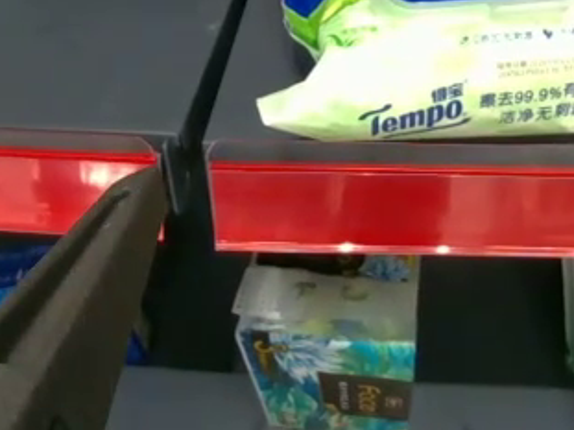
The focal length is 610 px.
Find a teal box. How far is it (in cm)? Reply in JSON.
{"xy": [325, 325], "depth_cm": 44.6}
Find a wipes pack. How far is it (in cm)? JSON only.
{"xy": [526, 24], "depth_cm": 21.6}
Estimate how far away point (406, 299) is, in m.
0.455
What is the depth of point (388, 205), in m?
0.243
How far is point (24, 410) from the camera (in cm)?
7.2
